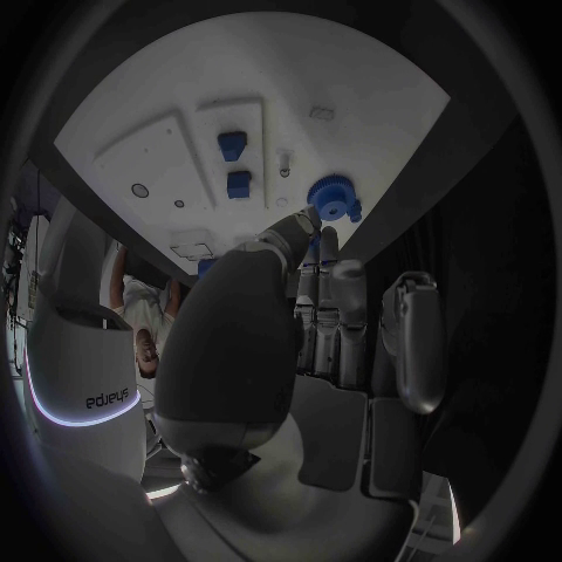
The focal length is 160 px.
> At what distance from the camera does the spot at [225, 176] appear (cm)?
Around 13.9 cm.
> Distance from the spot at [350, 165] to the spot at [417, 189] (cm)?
Around 11.4 cm.
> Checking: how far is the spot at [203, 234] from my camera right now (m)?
Around 0.224 m.
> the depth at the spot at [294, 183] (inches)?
Around 6.5 in.
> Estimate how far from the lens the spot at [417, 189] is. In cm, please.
Around 15.9 cm.
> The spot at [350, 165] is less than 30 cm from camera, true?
Yes.
